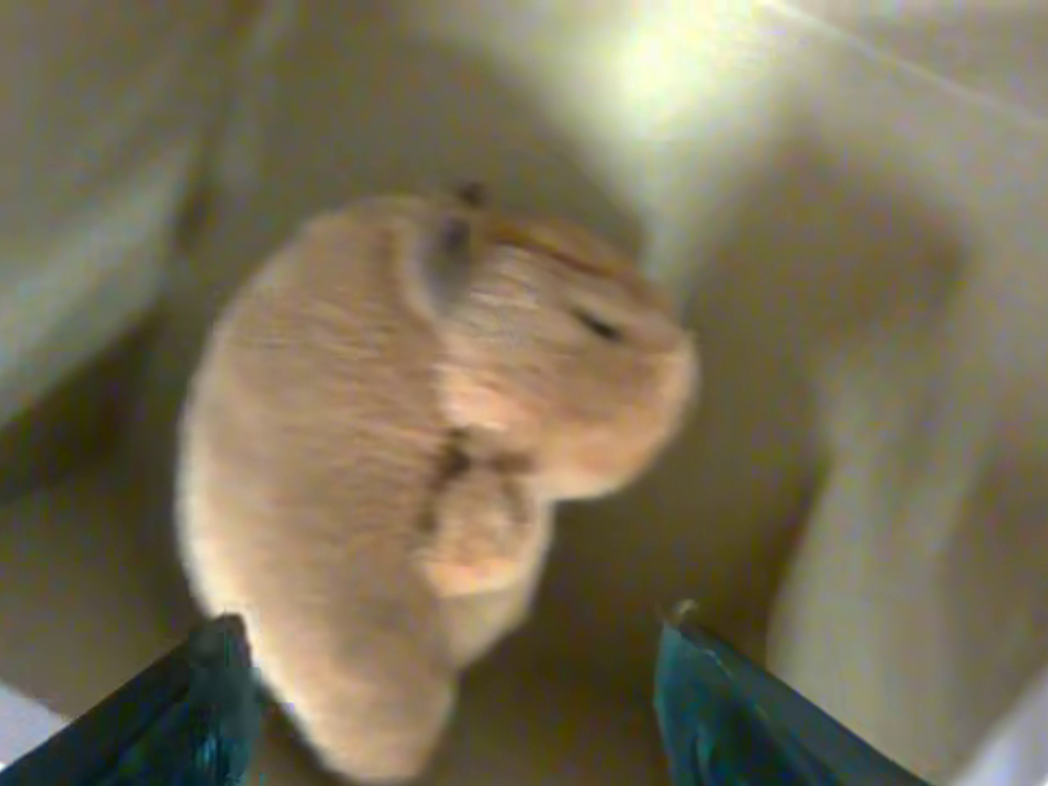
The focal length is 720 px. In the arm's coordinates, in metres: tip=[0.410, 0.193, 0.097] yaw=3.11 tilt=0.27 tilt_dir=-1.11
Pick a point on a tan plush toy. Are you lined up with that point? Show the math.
Tan plush toy: pixel (405, 484)
Going straight down, the gripper lands at: (486, 560)
Offset right in the picture: about -0.014 m
Offset up in the picture: about 0.013 m
Picture right, in the arm's axes = (cos(yaw), sin(yaw)) = (cos(3.11), sin(3.11)) = (-1.000, 0.032)
Picture up, in the arm's axes = (-sin(yaw), cos(yaw)) = (-0.032, -1.000)
Move = offset right * picture right + offset up * picture up = -0.014 * (-1.000, 0.032) + 0.013 * (-0.032, -1.000) = (0.014, -0.013) m
Goal = tip + move = (0.410, 0.193) + (0.014, -0.013) = (0.424, 0.180) m
Distance to move = sqrt(0.014^2 + (-0.013)^2) = 0.019 m
Lined up (within 0.02 m)? 0.019 < 0.02, so yes
